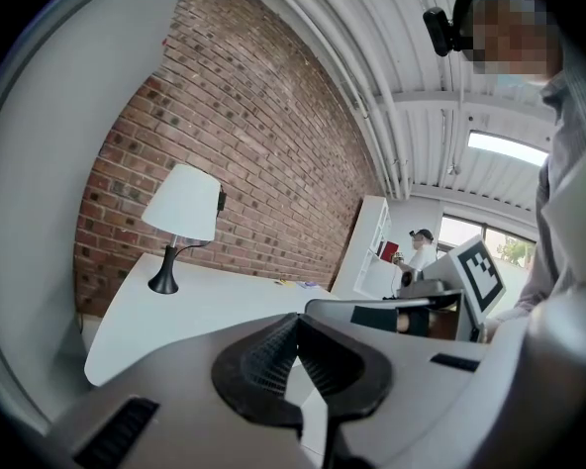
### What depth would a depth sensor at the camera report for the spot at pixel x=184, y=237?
62.7 centimetres.

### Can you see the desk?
Yep.

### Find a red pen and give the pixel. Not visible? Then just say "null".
null

